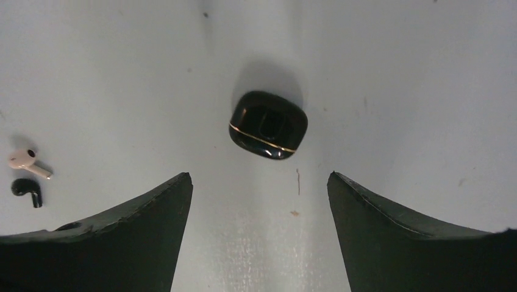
Would you mind estimating how wide the glossy black charging case is? Answer in cm. Digits only.

5.2

Can you tell how far the beige earbud at [22, 158] is from the camera? Answer in cm. Digits only.

20.9

the black earbud at [24, 185] or the glossy black charging case nearer to camera

glossy black charging case

